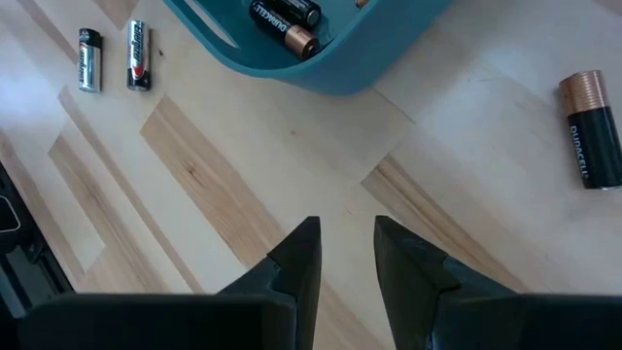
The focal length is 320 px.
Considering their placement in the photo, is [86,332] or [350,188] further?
[350,188]

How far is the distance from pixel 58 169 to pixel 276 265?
0.299 m

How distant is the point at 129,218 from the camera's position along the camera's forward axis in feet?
0.792

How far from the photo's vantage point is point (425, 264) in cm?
7.0

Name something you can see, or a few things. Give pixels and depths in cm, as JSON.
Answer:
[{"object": "dark duracell battery", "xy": [593, 128], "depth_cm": 12.8}]

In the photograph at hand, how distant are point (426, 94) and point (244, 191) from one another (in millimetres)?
121

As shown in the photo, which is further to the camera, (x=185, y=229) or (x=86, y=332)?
(x=185, y=229)

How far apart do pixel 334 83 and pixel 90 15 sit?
0.847 feet

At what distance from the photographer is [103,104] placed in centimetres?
25.7

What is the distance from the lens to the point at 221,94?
213 mm

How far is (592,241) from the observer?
0.445 ft

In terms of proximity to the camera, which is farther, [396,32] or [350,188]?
[350,188]

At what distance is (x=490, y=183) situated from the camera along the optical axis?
151 mm

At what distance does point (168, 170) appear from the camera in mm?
228

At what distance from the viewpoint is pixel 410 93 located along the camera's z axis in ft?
0.546

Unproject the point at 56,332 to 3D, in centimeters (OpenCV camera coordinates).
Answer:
(-2.9, 1.8, 3.6)

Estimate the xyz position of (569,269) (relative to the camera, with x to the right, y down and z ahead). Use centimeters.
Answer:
(11.3, 4.0, 13.8)
